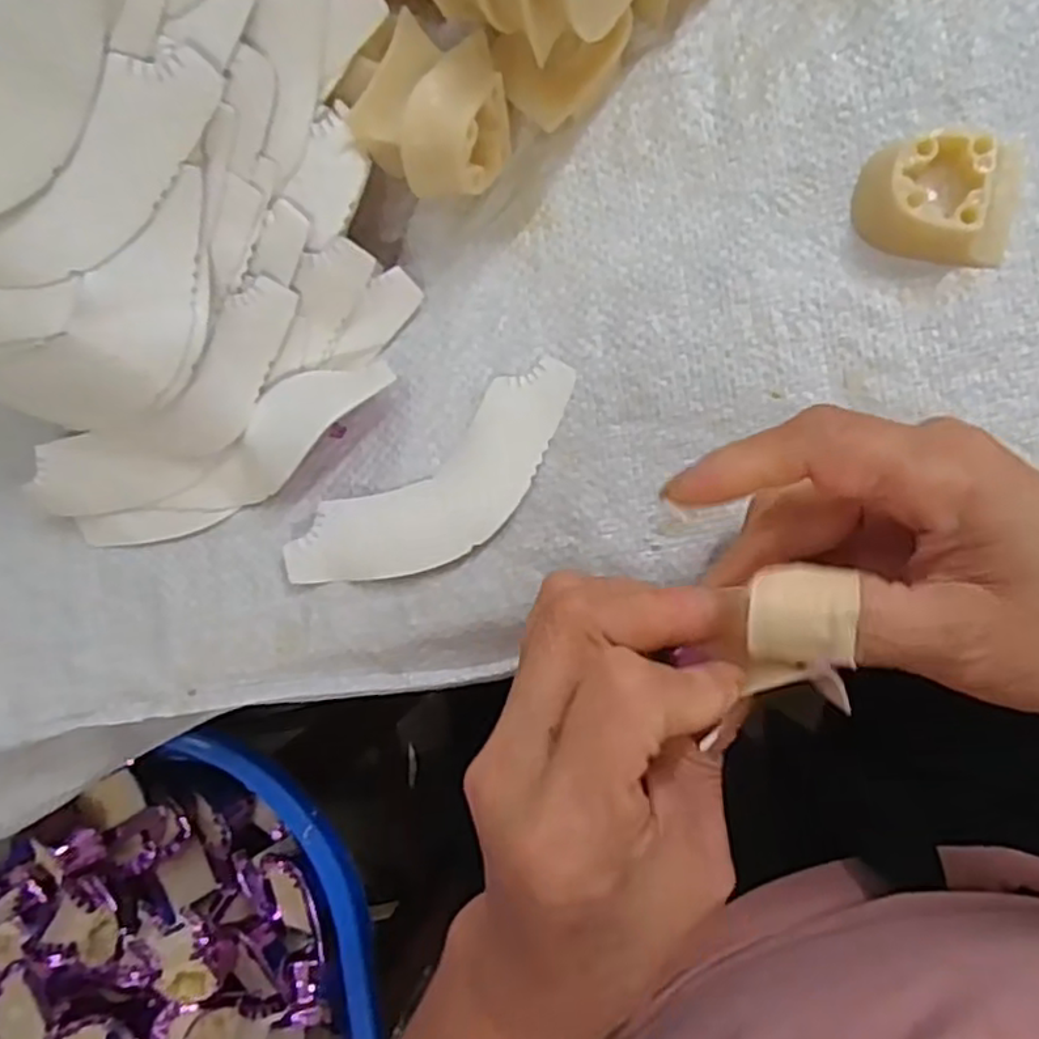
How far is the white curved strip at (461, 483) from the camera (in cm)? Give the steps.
Endpoints: (289, 582), (575, 376)
Actual span ≈ 12.2 cm
Apparent span = √((575 - 289)² + (582 - 376)²) = 352 px
Focal length ≈ 800 px
Depth = focal length × actual span / apparent span = 800 × 12.2 / 352 = 27.7 cm
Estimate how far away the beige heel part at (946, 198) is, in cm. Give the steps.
Endpoints: (852, 198), (1019, 198)
Actual span ≈ 5.2 cm
Apparent span = 1019 - 852 = 167 px
Depth = focal length × actual span / apparent span = 800 × 5.2 / 167 = 24.9 cm
